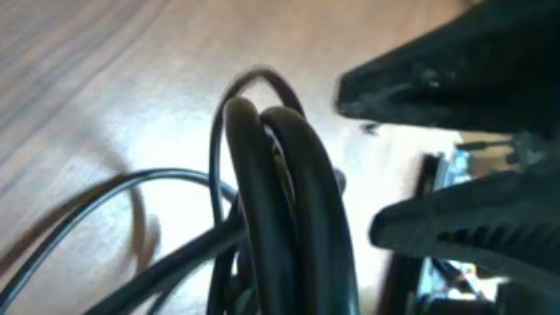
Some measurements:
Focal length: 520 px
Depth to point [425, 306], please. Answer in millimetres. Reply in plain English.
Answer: The photo places point [425, 306] at a depth of 447 mm.
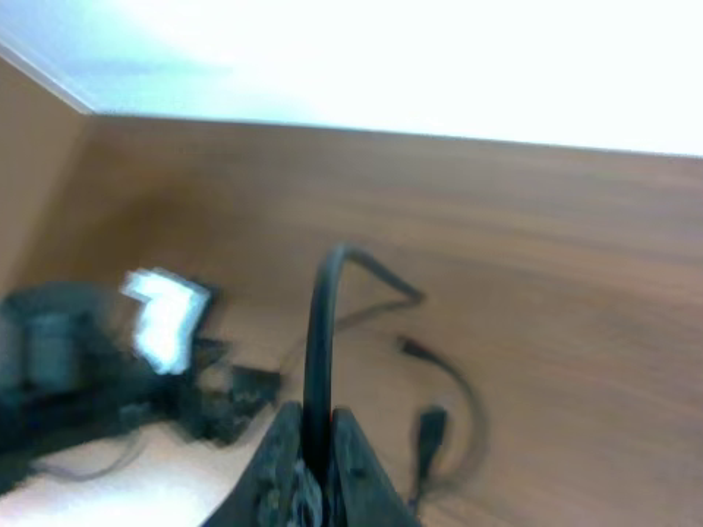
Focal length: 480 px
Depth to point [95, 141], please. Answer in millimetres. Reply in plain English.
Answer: The photo places point [95, 141] at a depth of 890 mm.
